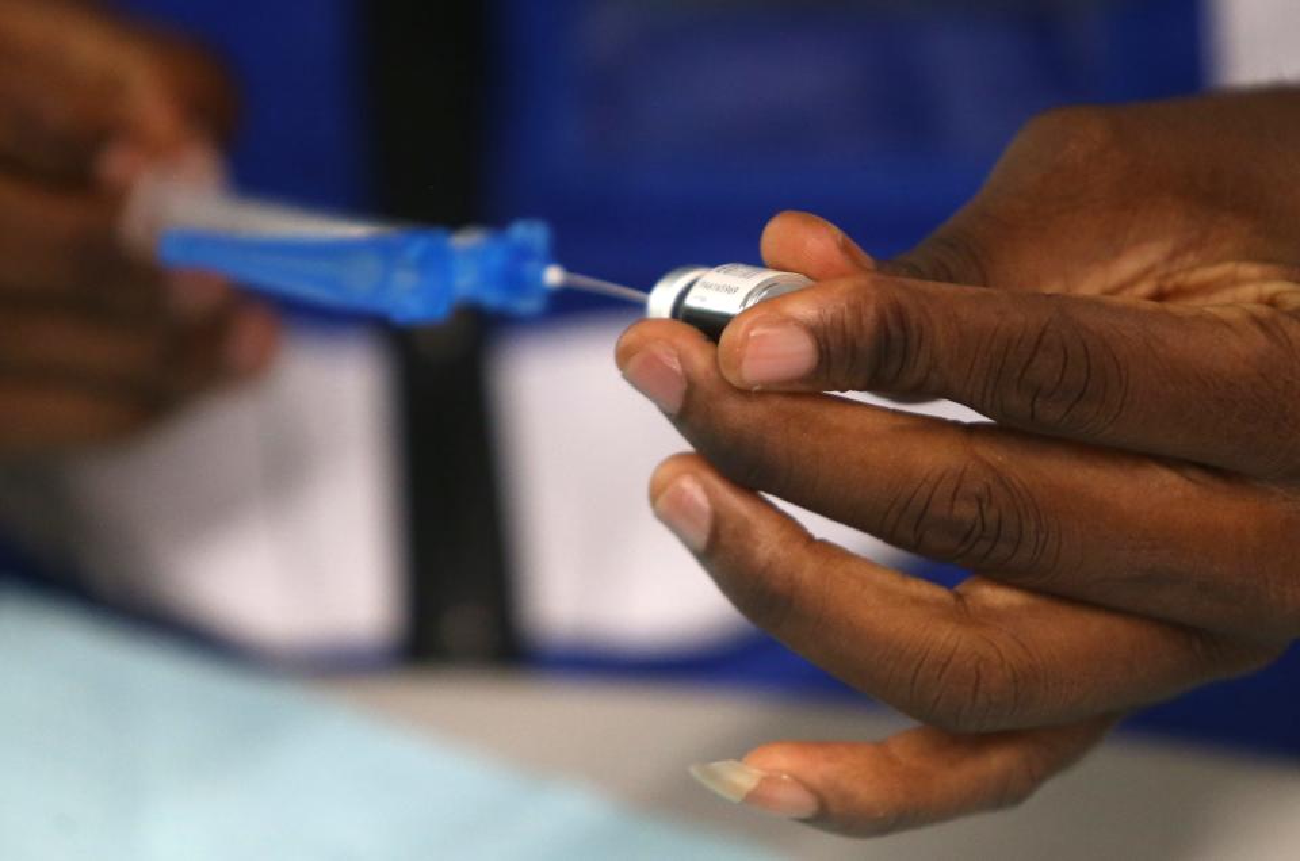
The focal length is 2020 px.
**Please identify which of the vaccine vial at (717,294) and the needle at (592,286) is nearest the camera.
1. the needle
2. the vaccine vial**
2. the vaccine vial

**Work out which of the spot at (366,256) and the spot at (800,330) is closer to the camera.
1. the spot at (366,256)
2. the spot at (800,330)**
2. the spot at (800,330)

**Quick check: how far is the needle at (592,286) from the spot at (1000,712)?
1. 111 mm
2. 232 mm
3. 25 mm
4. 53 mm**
1. 111 mm

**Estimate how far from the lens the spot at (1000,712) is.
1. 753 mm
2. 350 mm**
2. 350 mm

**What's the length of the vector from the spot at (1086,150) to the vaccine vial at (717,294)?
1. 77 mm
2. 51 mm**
1. 77 mm

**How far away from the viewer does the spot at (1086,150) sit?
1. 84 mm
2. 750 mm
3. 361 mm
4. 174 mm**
3. 361 mm

